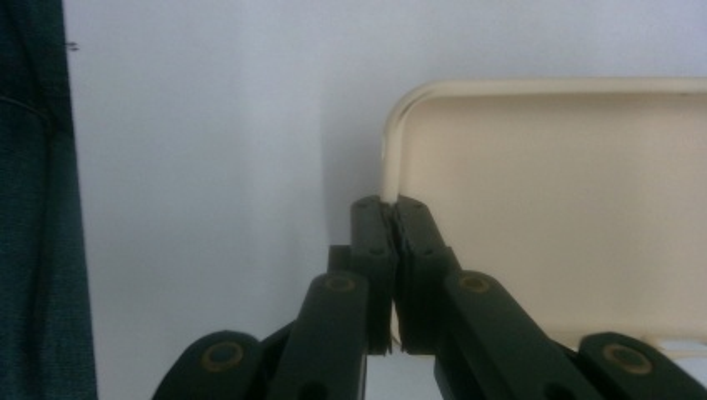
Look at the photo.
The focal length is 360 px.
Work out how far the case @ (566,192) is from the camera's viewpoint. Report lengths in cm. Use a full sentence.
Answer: The case @ (566,192) is at a depth of 12.9 cm.
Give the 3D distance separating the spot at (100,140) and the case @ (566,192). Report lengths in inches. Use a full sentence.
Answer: The actual distance between the spot at (100,140) and the case @ (566,192) is close to 6.5 in.
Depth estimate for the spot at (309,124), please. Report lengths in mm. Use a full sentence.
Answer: From the lens, the spot at (309,124) is about 136 mm away.
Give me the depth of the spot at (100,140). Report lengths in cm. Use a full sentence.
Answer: The spot at (100,140) has a depth from the camera of 12.6 cm.
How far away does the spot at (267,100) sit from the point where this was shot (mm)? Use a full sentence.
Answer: From the viewpoint of this photo, the spot at (267,100) is 133 mm away.
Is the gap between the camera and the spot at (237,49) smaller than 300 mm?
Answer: yes
